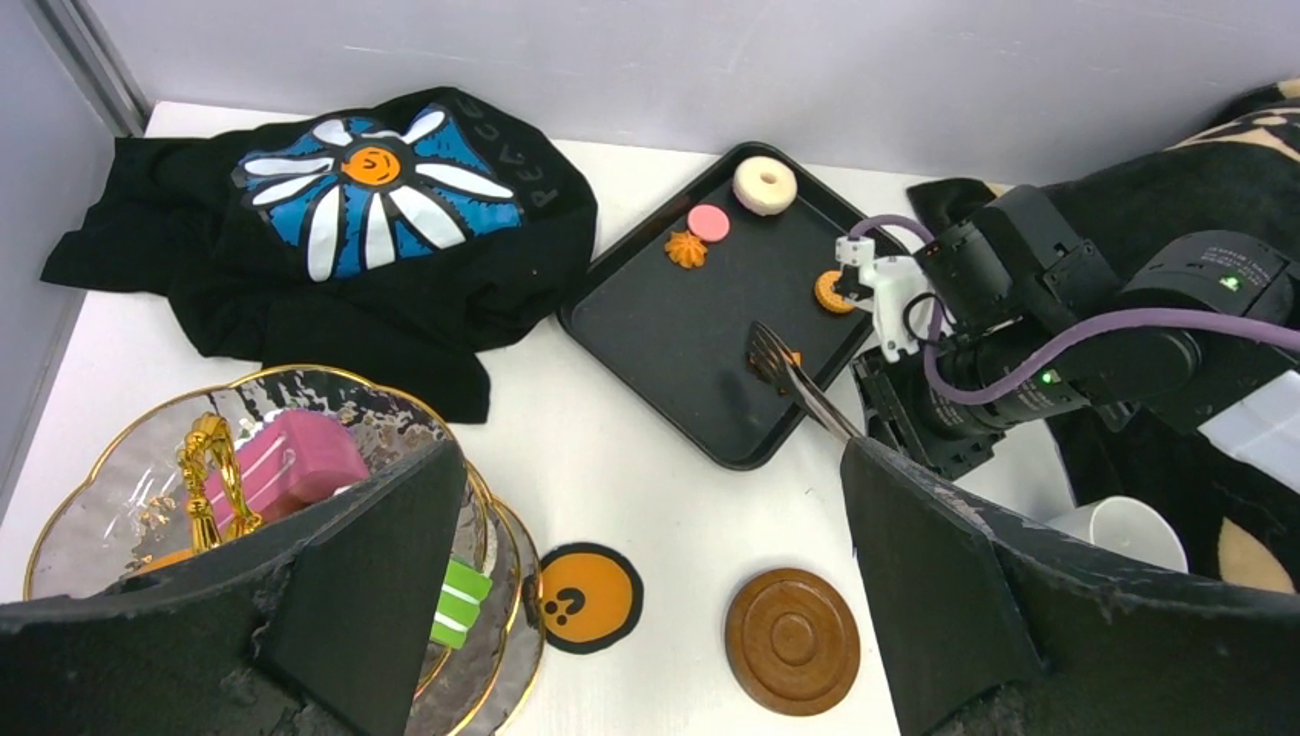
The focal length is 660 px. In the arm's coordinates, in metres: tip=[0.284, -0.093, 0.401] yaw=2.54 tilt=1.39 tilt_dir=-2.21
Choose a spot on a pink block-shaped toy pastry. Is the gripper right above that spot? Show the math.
Pink block-shaped toy pastry: at (299, 459)
Spot straight below the gripper: (548, 651)
Error right in the picture ≈ -0.113 m
Error up in the picture ≈ 0.037 m
Picture right, in the arm's axes = (cos(yaw), sin(yaw)) = (cos(2.54), sin(2.54)) = (-0.824, 0.566)
Picture up, in the arm's axes = (-sin(yaw), cos(yaw)) = (-0.566, -0.824)
Move = error right × picture right + error up × picture up = -0.113 × (-0.824, 0.566) + 0.037 × (-0.566, -0.824) = (0.072, -0.094) m
Goal = tip + move = (0.284, -0.093) + (0.072, -0.094) = (0.356, -0.187) m
Distance to move = √(0.072² + (-0.094)²) = 0.118 m
Lined up (within 0.02 m)? 0.118 ≥ 0.02, so no
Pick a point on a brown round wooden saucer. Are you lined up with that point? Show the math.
Brown round wooden saucer: at (791, 629)
Spot straight below the gripper: (548, 651)
Error right in the picture ≈ 0.189 m
Error up in the picture ≈ 0.017 m
Picture right, in the arm's axes = (cos(yaw), sin(yaw)) = (cos(2.54), sin(2.54)) = (-0.824, 0.566)
Picture up, in the arm's axes = (-sin(yaw), cos(yaw)) = (-0.566, -0.824)
Move = error right × picture right + error up × picture up = 0.189 × (-0.824, 0.566) + 0.017 × (-0.566, -0.824) = (-0.165, 0.093) m
Goal = tip + move = (0.284, -0.093) + (-0.165, 0.093) = (0.119, 0.000) m
Distance to move = √((-0.165)² + 0.093²) = 0.189 m
Lined up (within 0.02 m)? 0.189 ≥ 0.02, so no
